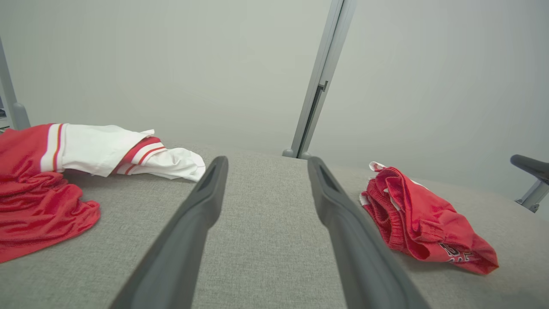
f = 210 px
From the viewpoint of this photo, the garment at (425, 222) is 234 mm away.
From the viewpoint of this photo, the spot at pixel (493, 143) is 782 mm away.
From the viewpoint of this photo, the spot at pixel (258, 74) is 663 mm away.
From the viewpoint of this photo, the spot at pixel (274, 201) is 310 mm away.
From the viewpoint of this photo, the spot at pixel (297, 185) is 364 mm away.
